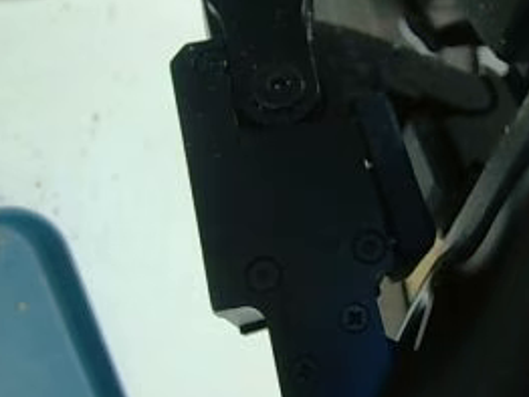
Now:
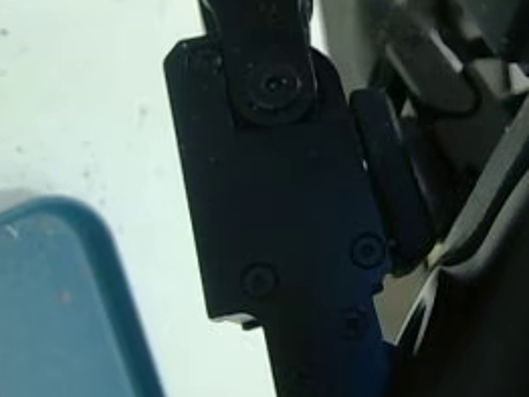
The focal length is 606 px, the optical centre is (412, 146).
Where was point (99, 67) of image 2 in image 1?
[50, 76]
